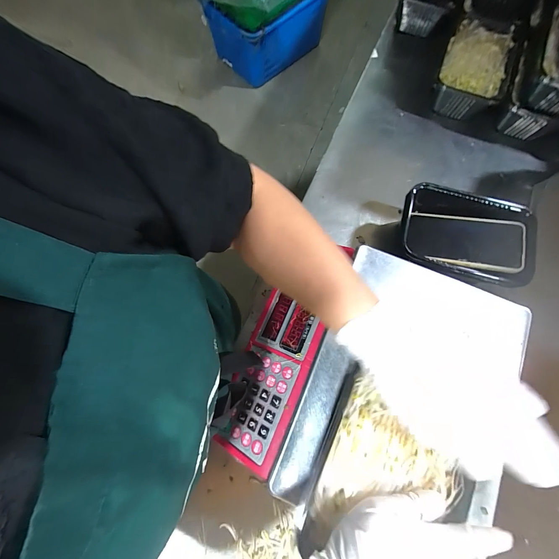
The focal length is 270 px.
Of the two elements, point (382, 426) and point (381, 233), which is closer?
point (382, 426)

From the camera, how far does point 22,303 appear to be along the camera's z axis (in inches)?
4.98

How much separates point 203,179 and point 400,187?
407 millimetres

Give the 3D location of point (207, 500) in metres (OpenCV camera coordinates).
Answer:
(-0.095, 0.294, 0.363)

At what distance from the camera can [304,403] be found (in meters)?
0.302

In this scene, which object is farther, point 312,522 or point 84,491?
point 312,522

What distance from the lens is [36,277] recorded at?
13.1 centimetres

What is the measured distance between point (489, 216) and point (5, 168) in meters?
0.521

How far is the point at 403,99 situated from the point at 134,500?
28.45 inches

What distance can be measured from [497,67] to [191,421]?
699 millimetres

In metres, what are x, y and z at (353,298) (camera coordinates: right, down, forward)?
(0.062, 0.016, 0.227)

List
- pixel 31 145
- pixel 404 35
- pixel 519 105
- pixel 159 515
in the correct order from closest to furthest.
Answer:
pixel 31 145
pixel 159 515
pixel 519 105
pixel 404 35

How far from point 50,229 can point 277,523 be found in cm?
43.3

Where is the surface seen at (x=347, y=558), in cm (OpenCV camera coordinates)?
(4.5, 18.3, 17.8)

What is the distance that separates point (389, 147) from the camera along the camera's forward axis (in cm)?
50.8

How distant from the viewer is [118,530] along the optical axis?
0.153 metres

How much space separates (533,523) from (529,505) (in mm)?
13

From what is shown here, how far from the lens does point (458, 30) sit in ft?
1.633

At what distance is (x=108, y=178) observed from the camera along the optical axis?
6.08 inches

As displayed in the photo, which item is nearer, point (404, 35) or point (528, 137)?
point (528, 137)

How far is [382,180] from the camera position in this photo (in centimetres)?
49.3

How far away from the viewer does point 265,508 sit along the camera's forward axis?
0.361 metres

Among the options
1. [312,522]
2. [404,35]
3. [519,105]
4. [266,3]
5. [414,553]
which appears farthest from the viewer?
[266,3]
